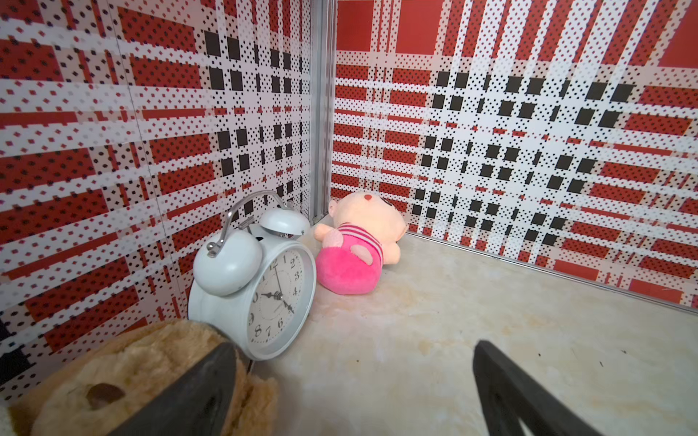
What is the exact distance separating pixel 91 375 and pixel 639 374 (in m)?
0.48

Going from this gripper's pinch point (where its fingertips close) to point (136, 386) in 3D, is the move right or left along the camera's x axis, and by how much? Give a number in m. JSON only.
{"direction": "left", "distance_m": 0.118}

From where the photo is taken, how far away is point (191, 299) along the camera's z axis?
0.19m

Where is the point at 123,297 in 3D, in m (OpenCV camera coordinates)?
(-0.239, 0.080, 0.255)

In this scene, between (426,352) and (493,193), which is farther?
(493,193)

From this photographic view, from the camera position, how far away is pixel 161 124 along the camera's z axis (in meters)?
0.25

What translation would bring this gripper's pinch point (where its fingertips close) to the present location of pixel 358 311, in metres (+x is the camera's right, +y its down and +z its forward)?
(0.008, 0.064, 0.215)

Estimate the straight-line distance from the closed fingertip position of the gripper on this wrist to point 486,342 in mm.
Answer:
50

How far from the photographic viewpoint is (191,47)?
26.0 cm

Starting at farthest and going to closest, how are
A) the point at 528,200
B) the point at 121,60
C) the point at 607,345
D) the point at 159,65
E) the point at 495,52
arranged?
the point at 528,200 → the point at 495,52 → the point at 607,345 → the point at 159,65 → the point at 121,60

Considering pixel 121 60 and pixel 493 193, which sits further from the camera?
pixel 493 193

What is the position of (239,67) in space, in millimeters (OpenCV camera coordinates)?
(-148, -181, 320)

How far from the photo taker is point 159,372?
143 mm

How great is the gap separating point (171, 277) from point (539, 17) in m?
0.60

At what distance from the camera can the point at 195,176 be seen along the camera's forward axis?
298 mm

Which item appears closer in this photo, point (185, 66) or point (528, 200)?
point (185, 66)

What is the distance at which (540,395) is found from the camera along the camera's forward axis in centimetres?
6.7

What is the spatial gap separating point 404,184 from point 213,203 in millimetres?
359

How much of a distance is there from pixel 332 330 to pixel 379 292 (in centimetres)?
8.9

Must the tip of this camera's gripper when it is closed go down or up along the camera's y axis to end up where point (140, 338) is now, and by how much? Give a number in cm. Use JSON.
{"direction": "down", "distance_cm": 2.2}

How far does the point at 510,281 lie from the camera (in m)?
0.39

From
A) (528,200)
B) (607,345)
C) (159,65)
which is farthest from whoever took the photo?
(528,200)

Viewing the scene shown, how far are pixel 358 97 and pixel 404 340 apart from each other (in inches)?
16.16

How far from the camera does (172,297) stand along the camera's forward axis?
30.5 centimetres

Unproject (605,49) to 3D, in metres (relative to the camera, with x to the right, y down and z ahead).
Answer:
(0.355, -0.219, 0.343)

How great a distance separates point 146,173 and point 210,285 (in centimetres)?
15.8

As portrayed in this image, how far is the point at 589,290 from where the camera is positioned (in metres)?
0.39
